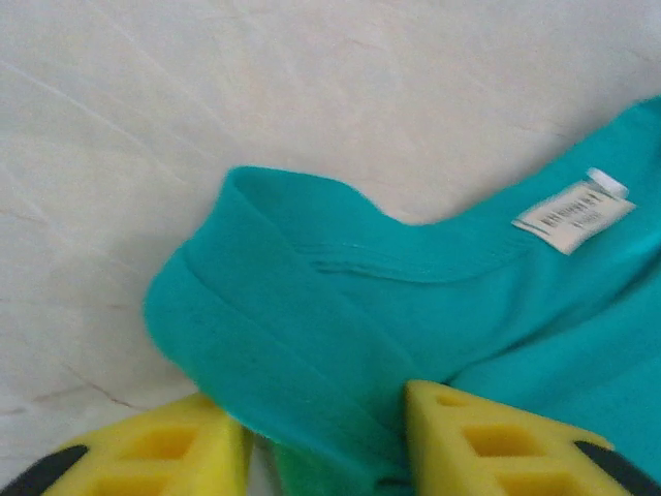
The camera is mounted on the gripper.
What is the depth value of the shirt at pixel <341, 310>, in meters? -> ~0.091m
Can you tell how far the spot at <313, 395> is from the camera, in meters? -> ~0.081m
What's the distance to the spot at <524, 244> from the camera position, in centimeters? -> ~12.5cm
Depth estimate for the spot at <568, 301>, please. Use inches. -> ~4.8in
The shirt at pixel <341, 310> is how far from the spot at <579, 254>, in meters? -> ~0.090m
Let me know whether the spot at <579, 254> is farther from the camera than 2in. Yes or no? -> yes
